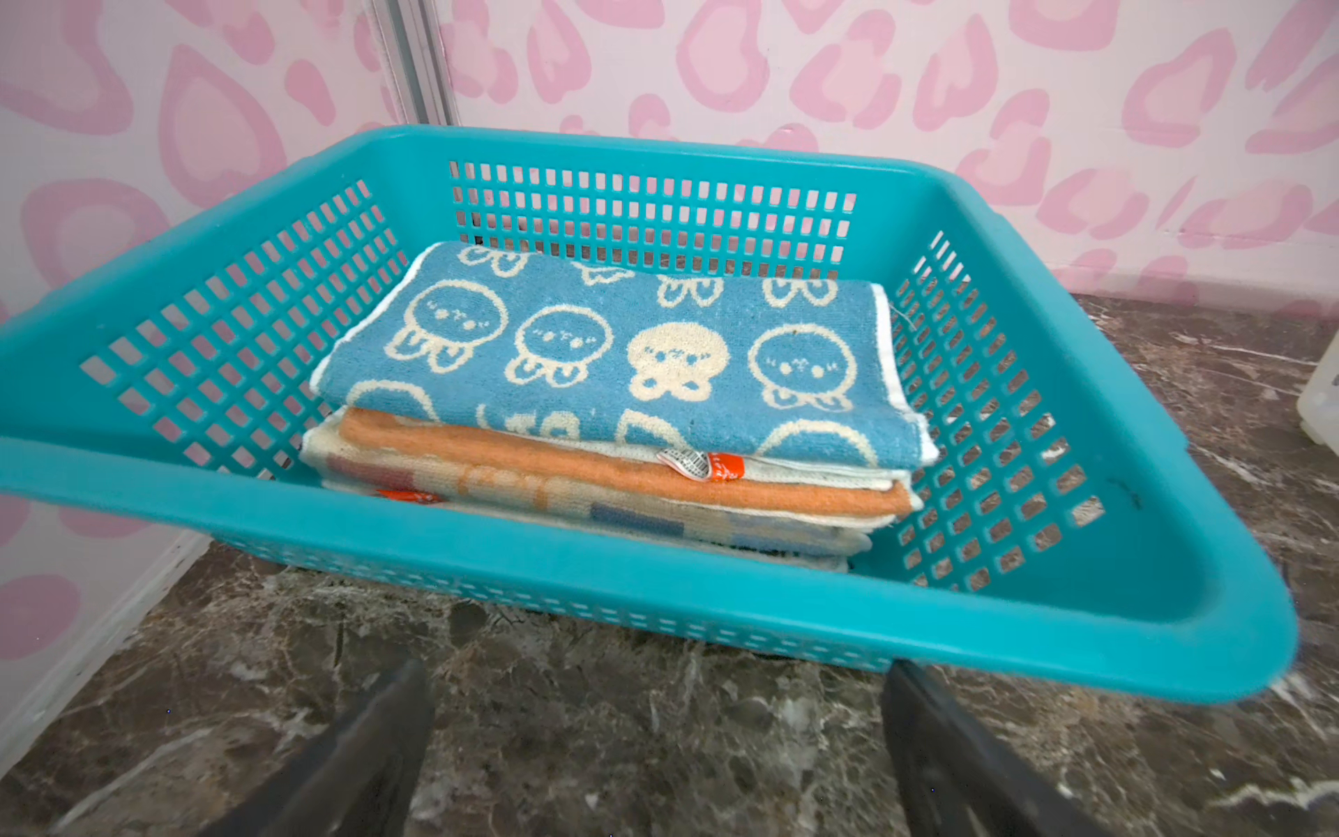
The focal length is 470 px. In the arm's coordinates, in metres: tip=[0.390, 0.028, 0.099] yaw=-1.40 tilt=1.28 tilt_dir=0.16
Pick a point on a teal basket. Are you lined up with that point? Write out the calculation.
Teal basket: at (653, 579)
Where the gripper would land if lowered vertically: (640, 795)
Error right in the picture ≈ 0.001 m
Error up in the picture ≈ 0.015 m
Picture right, in the arm's axes = (cos(yaw), sin(yaw)) = (cos(-1.40), sin(-1.40)) = (0.170, -0.985)
Picture up, in the arm's axes = (-sin(yaw), cos(yaw)) = (0.985, 0.170)
Move = error right × picture right + error up × picture up = 0.001 × (0.170, -0.985) + 0.015 × (0.985, 0.170) = (0.015, 0.002) m
Target = tip + move = (0.390, 0.028) + (0.015, 0.002) = (0.405, 0.030) m
Length of the move = √(0.015² + 0.002²) = 0.015 m
Lined up (within 0.02 m)? 0.015 < 0.02, so yes
